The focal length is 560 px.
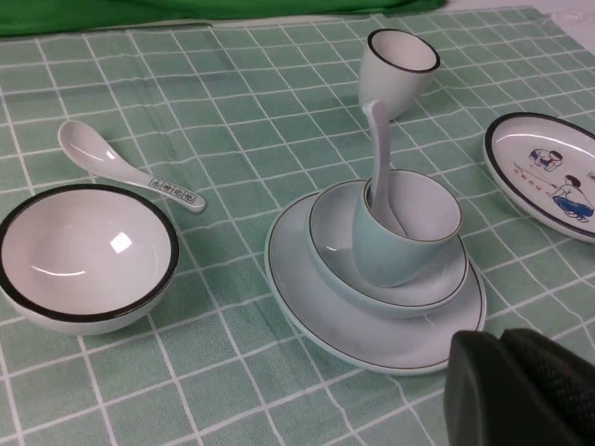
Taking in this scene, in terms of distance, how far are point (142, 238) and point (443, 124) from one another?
39.8 cm

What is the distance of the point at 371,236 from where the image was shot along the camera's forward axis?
397 mm

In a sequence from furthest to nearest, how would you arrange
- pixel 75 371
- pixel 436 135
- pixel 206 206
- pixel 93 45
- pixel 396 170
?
1. pixel 436 135
2. pixel 93 45
3. pixel 206 206
4. pixel 396 170
5. pixel 75 371

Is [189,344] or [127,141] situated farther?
[127,141]

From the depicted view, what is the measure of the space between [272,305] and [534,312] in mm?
234

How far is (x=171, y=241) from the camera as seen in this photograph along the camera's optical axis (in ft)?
1.245

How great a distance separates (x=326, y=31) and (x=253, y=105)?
201 mm

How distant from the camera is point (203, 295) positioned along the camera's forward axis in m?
0.417

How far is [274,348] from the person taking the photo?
1.323 feet

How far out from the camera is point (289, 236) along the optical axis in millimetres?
458

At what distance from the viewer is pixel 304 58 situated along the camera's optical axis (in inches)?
26.29

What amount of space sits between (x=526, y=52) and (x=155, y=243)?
0.664 meters

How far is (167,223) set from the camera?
388 millimetres

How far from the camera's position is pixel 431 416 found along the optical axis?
0.401 meters

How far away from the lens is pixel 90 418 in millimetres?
339

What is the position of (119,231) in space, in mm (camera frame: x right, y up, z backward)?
(-127, -6, -397)

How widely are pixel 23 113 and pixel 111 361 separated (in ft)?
0.849

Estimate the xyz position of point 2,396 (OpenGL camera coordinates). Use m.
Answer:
(-0.179, -0.106, -0.335)

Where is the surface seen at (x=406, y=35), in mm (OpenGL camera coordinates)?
(115, 199, -602)

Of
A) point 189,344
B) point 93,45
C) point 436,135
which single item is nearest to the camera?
point 189,344

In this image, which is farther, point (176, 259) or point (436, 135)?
point (436, 135)

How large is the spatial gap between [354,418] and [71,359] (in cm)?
19.3

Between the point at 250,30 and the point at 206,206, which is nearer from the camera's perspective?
the point at 206,206
